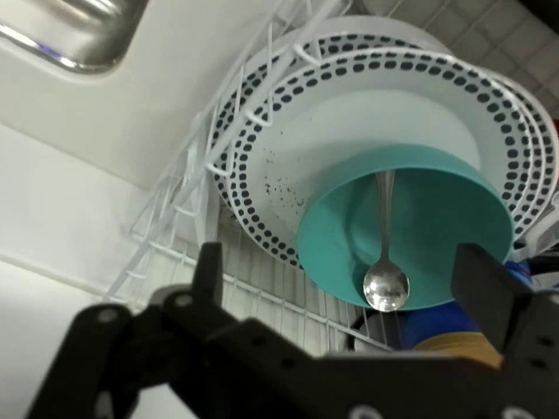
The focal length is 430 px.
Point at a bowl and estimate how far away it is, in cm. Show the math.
Location: (450, 211)
Edges: (322, 287), (475, 169)
Apparent size = sqrt((475 - 322)^2 + (287 - 169)^2) = 193 px
Real size: about 17.0 cm
Distance from the camera = focal length * real size / apparent size = 430 * 17.0 / 193 = 37.9 cm
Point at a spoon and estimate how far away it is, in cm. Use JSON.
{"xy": [385, 280], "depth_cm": 41.1}
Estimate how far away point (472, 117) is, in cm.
33.9
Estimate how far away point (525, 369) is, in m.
0.08
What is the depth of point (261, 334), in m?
0.09
